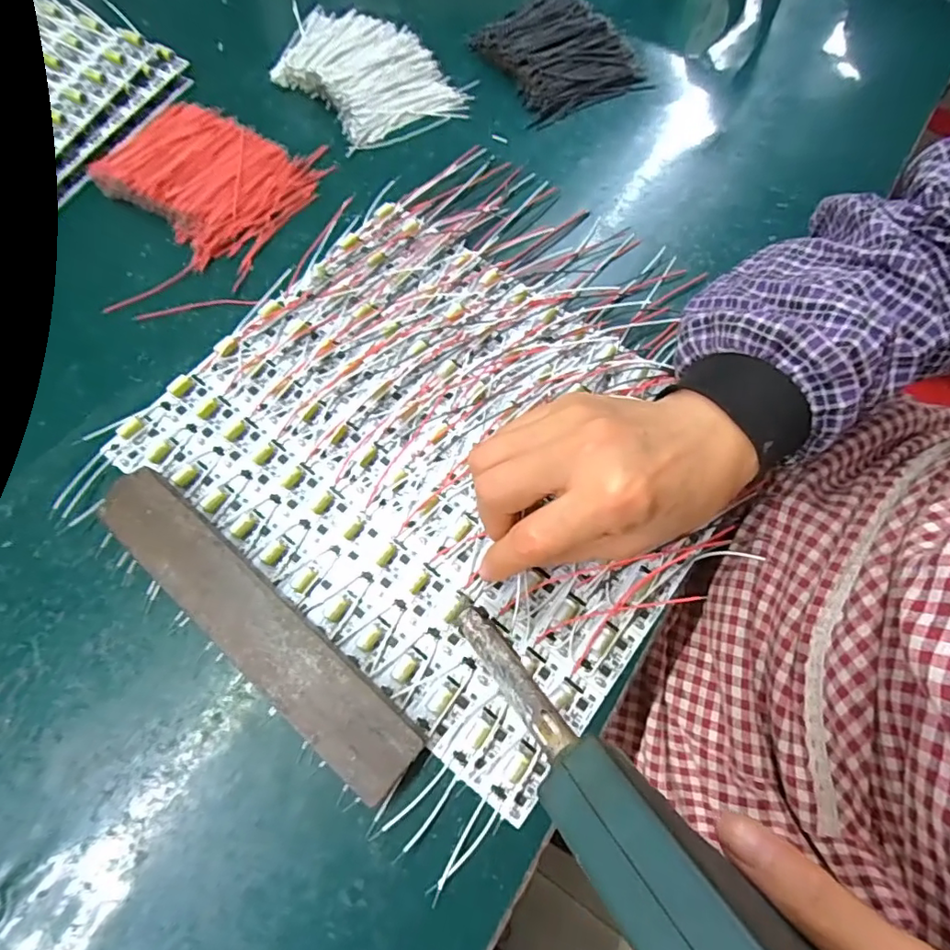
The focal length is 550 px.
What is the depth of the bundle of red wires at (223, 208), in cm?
37.4
